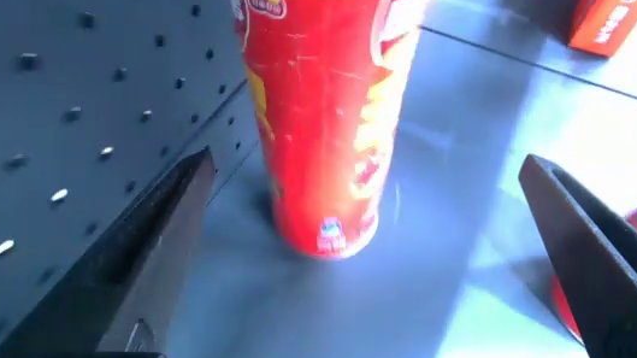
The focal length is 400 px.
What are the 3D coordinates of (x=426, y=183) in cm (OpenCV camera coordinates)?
(7.5, 0.3, 27.2)

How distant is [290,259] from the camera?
242mm

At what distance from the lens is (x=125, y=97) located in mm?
176

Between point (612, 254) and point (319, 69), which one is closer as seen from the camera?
point (612, 254)

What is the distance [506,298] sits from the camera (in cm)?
22.7

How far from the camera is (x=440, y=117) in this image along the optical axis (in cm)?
30.8

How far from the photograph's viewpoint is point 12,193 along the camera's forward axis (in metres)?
0.148

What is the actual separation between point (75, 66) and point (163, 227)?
3.88 inches

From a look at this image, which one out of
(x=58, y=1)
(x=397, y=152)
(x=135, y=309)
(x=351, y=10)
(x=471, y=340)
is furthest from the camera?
(x=397, y=152)

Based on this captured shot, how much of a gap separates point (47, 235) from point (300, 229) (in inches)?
4.40

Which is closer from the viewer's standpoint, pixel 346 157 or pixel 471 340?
pixel 346 157

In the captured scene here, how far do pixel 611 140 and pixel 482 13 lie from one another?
0.174 metres

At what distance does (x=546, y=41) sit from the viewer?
364 millimetres

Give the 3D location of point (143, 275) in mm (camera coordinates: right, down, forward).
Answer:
(-34, 19, 80)

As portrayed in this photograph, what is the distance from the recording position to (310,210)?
19.6 cm

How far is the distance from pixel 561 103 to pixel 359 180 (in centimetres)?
23.7

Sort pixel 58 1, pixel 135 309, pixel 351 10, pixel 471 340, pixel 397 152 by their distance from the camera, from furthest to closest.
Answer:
1. pixel 397 152
2. pixel 471 340
3. pixel 58 1
4. pixel 351 10
5. pixel 135 309

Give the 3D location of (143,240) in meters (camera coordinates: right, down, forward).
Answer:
(-0.038, 0.013, 0.089)

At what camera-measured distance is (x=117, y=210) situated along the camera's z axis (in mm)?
194

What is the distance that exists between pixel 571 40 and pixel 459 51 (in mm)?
100

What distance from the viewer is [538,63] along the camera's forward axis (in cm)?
34.6

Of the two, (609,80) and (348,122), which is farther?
(609,80)

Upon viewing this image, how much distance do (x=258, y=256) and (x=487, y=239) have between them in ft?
0.471
